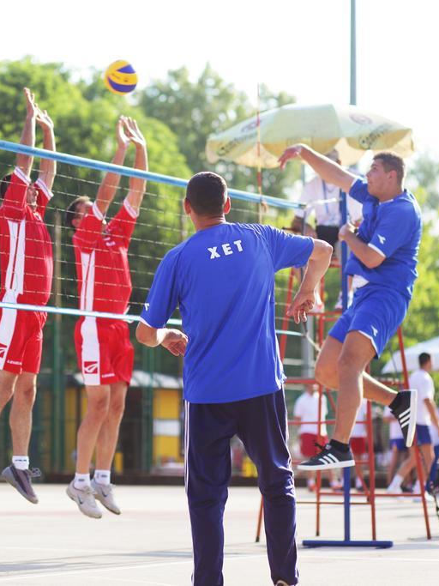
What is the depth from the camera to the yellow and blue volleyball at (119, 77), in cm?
1035.9
